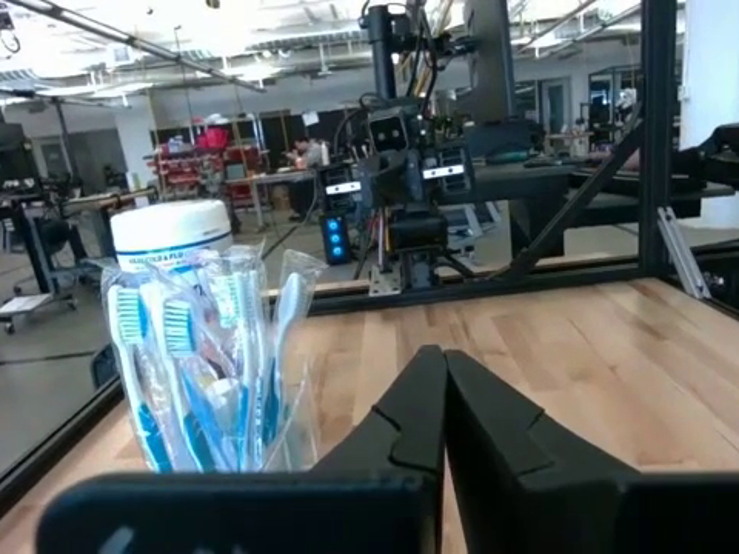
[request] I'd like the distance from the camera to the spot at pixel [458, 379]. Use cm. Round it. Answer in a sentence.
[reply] Measured from the camera, the spot at pixel [458, 379] is 9 centimeters away.
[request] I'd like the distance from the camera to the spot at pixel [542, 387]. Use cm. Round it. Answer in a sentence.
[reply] Measured from the camera, the spot at pixel [542, 387] is 50 centimeters away.
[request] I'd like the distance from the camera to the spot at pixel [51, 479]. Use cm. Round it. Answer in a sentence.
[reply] Measured from the camera, the spot at pixel [51, 479] is 44 centimeters away.
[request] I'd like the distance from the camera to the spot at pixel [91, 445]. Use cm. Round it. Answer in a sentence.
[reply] Measured from the camera, the spot at pixel [91, 445] is 49 centimeters away.
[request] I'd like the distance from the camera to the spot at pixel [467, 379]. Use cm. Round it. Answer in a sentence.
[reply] Measured from the camera, the spot at pixel [467, 379] is 9 centimeters away.
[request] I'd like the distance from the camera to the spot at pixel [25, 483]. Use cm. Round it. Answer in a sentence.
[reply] Measured from the camera, the spot at pixel [25, 483] is 43 centimeters away.
